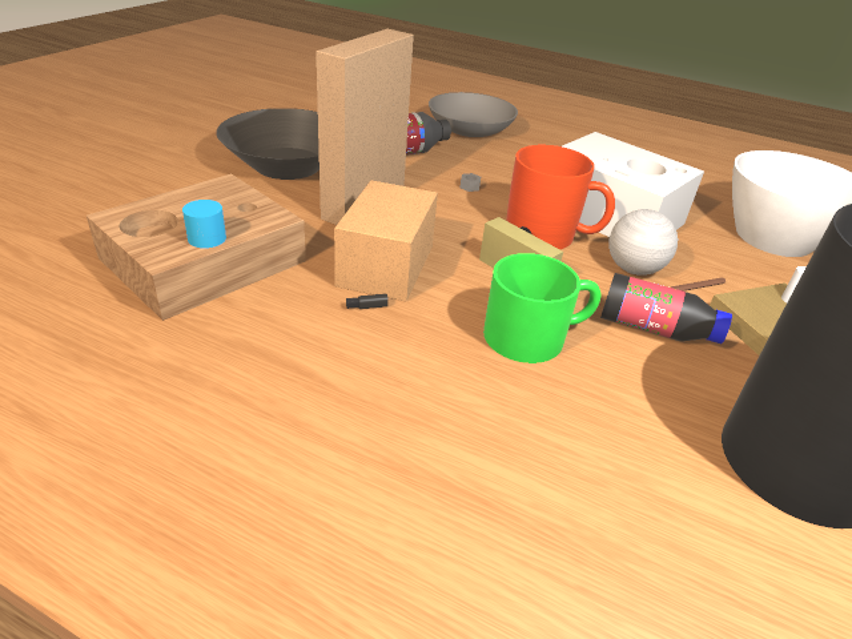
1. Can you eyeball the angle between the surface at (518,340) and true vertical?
~1 degree.
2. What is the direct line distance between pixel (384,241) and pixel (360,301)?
~6 cm.
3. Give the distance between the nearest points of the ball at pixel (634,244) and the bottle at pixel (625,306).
~5 cm.
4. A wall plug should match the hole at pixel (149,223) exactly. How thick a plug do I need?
~5 cm.
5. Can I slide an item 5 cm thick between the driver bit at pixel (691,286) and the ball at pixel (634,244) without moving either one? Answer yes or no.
No.
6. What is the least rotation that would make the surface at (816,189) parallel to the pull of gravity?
~21 degrees.
